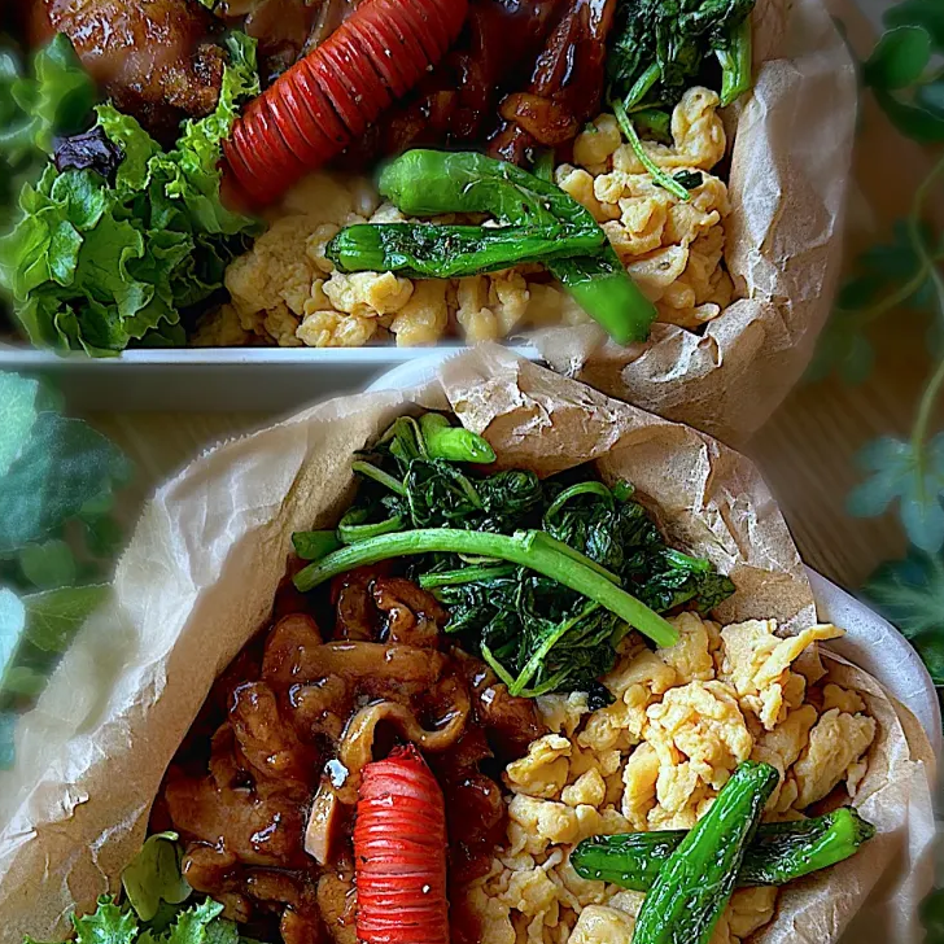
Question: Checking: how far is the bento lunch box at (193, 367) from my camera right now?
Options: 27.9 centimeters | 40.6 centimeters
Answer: 40.6 centimeters

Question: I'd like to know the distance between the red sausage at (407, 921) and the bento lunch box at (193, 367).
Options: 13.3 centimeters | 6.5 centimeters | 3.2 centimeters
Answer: 13.3 centimeters

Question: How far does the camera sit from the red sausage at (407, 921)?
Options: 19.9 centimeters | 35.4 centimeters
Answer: 35.4 centimeters

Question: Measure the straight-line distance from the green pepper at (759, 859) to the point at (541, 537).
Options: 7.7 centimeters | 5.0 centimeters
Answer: 7.7 centimeters

